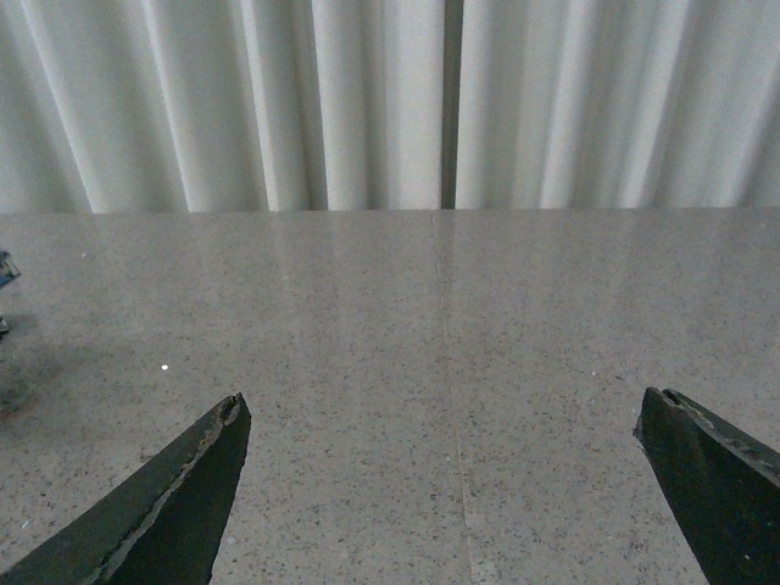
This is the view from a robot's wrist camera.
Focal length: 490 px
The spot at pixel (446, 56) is 18.7 cm above the floor.
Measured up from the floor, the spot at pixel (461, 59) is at 18.4 cm.
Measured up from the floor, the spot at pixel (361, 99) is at 13.8 cm.
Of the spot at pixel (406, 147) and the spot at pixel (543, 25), the spot at pixel (406, 147) is lower.
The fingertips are 16.3 cm off the floor.
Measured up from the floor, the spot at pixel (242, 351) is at 0.0 cm.
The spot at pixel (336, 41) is 20.6 cm above the floor.
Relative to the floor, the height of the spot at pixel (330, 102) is 13.7 cm.
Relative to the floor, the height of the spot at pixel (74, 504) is 0.0 cm.
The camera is 23.3 cm above the floor.
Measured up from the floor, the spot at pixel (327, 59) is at 18.6 cm.
